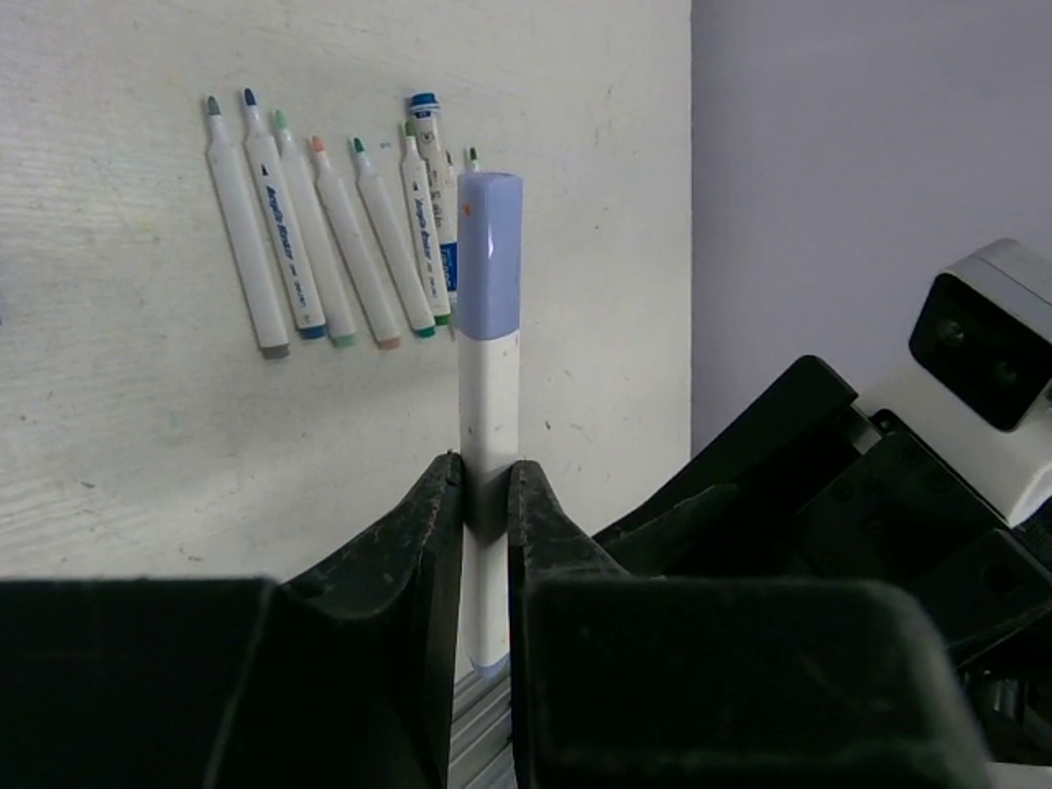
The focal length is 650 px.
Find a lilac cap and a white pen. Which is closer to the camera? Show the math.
Lilac cap: pixel (490, 196), depth: about 11.3 cm
White pen: pixel (224, 156), depth: about 26.8 cm
Compare the depths: 11.3 < 26.8
Closer to the camera: lilac cap
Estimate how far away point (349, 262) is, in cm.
32.7
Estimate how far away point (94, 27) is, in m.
0.233
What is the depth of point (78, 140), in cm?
23.3
